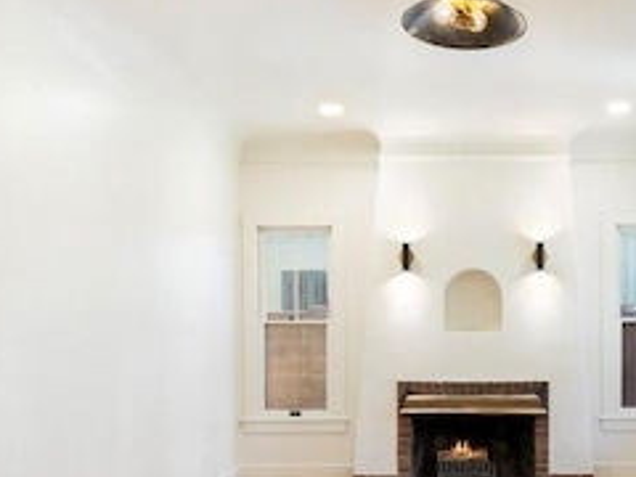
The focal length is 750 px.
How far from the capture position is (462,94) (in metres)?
4.65

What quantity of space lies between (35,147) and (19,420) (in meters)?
1.16

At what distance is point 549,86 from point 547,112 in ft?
1.88

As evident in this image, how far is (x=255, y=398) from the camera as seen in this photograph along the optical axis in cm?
612

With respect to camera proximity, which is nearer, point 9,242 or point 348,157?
point 9,242

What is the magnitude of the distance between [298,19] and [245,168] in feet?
8.97

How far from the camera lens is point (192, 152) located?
533cm

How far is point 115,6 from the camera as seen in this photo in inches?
145

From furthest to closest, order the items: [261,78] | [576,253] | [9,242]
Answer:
[576,253]
[261,78]
[9,242]

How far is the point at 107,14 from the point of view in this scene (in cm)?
379

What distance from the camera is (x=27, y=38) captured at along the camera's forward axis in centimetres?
359

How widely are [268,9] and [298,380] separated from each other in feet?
11.0

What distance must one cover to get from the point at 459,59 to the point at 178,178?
2.01m

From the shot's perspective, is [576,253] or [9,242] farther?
[576,253]

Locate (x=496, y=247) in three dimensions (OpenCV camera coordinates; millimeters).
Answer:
(1392, 73, 5633)

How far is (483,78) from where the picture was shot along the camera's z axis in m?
4.32

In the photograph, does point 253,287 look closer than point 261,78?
No

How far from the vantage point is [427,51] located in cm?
396

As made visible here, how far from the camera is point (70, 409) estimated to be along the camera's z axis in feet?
12.1

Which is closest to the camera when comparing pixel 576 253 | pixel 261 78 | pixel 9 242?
pixel 9 242

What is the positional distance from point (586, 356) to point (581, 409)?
0.46 meters

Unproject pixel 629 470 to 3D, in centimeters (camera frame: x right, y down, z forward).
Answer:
(246, 184, 542)

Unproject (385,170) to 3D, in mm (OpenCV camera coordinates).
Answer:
(558, -505, 5876)
